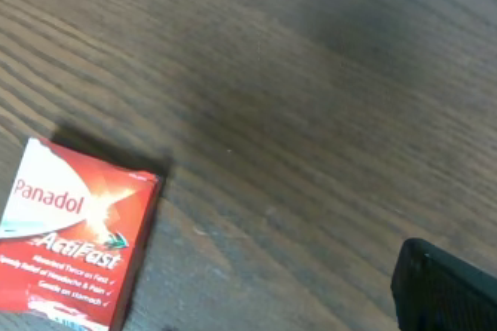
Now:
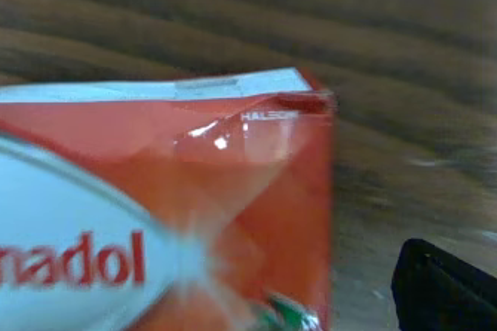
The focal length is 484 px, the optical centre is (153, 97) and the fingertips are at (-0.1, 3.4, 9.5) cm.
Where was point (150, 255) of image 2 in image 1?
[84, 205]
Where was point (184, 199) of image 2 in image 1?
[102, 192]
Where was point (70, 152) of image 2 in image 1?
[73, 166]
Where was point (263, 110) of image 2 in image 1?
[136, 175]
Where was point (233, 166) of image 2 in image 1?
[120, 186]
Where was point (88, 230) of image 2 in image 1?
[68, 191]
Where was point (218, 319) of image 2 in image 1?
[96, 234]
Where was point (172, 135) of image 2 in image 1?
[106, 172]
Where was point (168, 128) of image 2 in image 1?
[105, 169]
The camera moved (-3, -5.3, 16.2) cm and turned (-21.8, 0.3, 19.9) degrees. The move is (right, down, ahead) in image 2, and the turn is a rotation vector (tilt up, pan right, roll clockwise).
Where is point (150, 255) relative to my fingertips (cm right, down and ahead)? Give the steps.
In image 1: (84, 205)
Lens distortion: small
With the camera's turn undone = (84, 205) rotated by (21.8, -0.3, -19.9) degrees = (91, 39)
Disparity in y = 39 - 255 = -216 px
Pixels from centre = 39 - 97 = -58 px
Depth = (focal length × move down - pixels from centre × move ahead) / disparity = (484 × (-5.3) - (-58) × 16.2) / (-216) = (-2565.2 - (-939.6)) / (-216) = -1625.6 / (-216) = 7.5 cm
Right of the camera = (x - centre x) × depth / focal length = (150 - 153) × 7.5 / 484 = 0.0 cm
Down from the camera = (y - centre y) × depth / focal length = (255 - 97) × 7.5 / 484 = 2.4 cm
From the fingertips = (right, down, depth) - fingertips = (0.0, 2.4, 7.5) - (-0.1, 3.4, 9.5) = (0.1, -1.0, -2.0) cm
Between the fingers? maybe
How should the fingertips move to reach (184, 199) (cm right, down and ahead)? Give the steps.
In image 1: (102, 192)
Lens distortion: small
With the camera's turn undone = (102, 192) rotated by (21.8, -0.3, -19.9) degrees = (103, 22)
Disparity in y = 22 - 199 = -177 px
Pixels from centre = 22 - 97 = -75 px
Depth = (focal length × move down - pixels from centre × move ahead) / disparity = (484 × (-5.3) - (-75) × 16.2) / (-177) = (-2565.2 - (-1215)) / (-177) = -1350.2 / (-177) = 7.6 cm
Right of the camera = (x - centre x) × depth / focal length = (184 - 153) × 7.6 / 484 = 0.5 cm
Down from the camera = (y - centre y) × depth / focal length = (199 - 97) × 7.6 / 484 = 1.6 cm
From the fingertips = (right, down, depth) - fingertips = (0.5, 1.6, 7.6) - (-0.1, 3.4, 9.5) = (0.6, -1.8, -1.9) cm
Between the fingers? no
